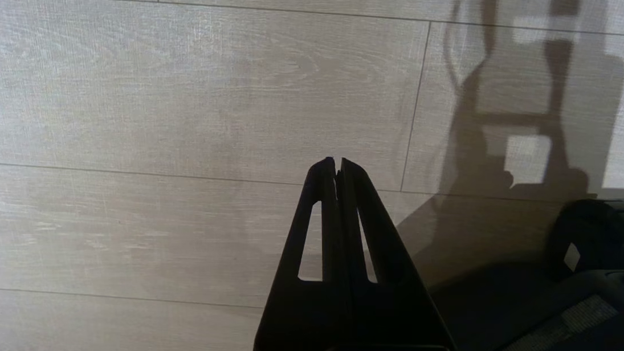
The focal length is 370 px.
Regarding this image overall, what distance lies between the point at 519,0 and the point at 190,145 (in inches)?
15.45

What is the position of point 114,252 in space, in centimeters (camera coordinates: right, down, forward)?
(-27.5, 10.7, 50.4)

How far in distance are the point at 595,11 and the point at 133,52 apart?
1.618 feet

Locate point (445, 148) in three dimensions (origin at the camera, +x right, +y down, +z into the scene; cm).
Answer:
(15.9, -3.2, 44.6)

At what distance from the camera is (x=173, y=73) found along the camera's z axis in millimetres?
418

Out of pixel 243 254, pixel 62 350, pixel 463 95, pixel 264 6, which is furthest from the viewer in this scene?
pixel 62 350

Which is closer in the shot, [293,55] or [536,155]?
[293,55]

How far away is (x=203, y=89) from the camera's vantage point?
16.66 inches

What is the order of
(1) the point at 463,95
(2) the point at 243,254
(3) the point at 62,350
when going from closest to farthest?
(1) the point at 463,95 → (2) the point at 243,254 → (3) the point at 62,350

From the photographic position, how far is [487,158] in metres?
0.450

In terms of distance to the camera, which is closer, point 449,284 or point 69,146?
point 69,146

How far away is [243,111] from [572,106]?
37.6cm

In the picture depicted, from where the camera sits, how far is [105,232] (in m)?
0.492

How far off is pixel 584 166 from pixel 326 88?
0.327m

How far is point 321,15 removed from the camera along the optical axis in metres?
0.395

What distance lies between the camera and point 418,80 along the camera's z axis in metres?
0.418

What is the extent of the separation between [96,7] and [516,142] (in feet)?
1.626

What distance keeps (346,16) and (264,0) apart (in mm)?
87

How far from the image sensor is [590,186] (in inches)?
18.17

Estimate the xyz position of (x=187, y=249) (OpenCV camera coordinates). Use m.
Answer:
(-0.170, 0.101, 0.499)

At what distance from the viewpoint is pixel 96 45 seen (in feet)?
1.338

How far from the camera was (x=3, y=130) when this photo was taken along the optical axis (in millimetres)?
445

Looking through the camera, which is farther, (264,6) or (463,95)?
(463,95)
